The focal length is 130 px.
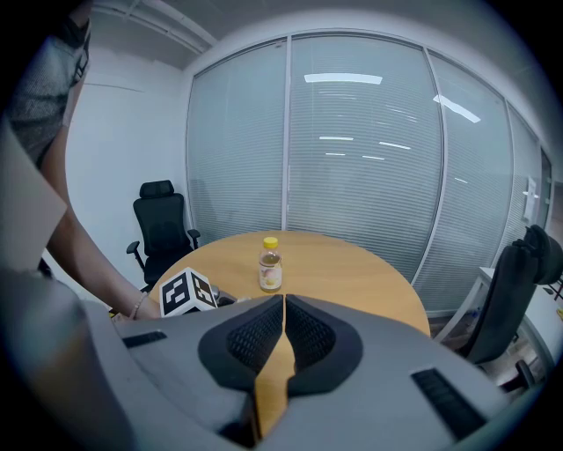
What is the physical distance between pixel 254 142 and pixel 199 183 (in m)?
0.702

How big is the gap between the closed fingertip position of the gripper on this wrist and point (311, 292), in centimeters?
34.4

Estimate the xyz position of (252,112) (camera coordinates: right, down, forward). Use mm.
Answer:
(-221, -873, 801)

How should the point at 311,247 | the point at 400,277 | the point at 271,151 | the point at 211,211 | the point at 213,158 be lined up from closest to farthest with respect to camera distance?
the point at 400,277 → the point at 311,247 → the point at 271,151 → the point at 213,158 → the point at 211,211

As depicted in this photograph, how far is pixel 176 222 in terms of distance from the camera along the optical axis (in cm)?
117.0

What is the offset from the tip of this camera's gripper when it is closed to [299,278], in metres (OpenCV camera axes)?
(0.069, 0.128, 0.358)

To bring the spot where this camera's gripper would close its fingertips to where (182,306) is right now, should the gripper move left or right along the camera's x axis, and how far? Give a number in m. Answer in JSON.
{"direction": "left", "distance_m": 0.122}

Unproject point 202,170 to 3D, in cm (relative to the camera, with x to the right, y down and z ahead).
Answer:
(-75.3, -55.2, 109.5)

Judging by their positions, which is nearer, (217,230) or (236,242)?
(236,242)

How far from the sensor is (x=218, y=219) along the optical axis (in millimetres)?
1199

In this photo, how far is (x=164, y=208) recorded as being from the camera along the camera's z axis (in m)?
1.069

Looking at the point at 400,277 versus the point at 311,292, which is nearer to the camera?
the point at 311,292

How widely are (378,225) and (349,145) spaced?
0.541 meters

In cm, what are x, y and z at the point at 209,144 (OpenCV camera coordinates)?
(-64.9, -75.1, 99.3)

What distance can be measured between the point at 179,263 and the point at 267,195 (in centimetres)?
70.7

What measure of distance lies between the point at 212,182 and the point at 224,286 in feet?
3.369

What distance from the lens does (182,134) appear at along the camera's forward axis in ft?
3.403

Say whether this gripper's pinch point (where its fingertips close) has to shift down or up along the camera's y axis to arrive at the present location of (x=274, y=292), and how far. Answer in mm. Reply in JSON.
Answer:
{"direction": "down", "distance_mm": 149}

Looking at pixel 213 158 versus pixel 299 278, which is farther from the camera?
pixel 213 158

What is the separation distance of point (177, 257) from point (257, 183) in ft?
3.309

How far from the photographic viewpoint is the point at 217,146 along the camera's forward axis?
97.5 centimetres

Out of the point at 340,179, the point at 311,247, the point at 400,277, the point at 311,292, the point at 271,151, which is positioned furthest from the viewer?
the point at 271,151

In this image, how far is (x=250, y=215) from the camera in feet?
3.497

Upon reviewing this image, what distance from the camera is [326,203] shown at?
2.797 ft

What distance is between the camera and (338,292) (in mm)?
395

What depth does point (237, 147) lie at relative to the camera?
36.44 inches

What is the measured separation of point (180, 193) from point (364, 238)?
1788 mm
